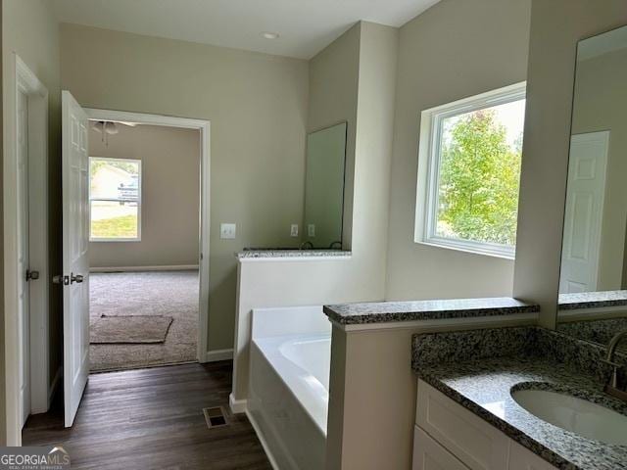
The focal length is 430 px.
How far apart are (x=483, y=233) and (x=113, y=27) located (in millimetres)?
3088

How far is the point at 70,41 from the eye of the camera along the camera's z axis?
321 centimetres

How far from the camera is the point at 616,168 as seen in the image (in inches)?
53.4

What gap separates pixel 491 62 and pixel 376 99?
0.97 meters

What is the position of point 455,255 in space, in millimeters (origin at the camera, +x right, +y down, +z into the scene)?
(857, 122, 2572)

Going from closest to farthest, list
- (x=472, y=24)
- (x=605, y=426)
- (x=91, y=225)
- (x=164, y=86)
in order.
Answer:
(x=605, y=426)
(x=472, y=24)
(x=164, y=86)
(x=91, y=225)

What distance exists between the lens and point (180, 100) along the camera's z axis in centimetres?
353

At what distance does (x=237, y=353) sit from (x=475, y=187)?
6.03ft

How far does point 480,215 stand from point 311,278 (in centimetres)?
117

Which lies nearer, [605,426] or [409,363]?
[605,426]

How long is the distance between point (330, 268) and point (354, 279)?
23 cm

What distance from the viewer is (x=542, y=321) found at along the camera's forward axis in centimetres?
161

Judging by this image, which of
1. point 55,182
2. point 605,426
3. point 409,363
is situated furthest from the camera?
point 55,182

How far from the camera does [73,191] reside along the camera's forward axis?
2.70 m

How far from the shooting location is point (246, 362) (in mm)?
2834

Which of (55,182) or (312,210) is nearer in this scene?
(55,182)

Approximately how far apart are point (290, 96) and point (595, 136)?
2.85 meters

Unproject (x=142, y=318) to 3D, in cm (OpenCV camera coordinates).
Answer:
(-195, 95, 484)

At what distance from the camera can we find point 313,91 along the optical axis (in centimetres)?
384

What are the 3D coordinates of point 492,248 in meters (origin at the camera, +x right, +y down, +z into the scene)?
(1.01, 0.07, 2.40)

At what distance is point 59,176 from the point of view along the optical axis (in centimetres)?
304

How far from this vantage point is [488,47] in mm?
2312

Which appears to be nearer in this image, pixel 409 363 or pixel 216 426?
pixel 409 363
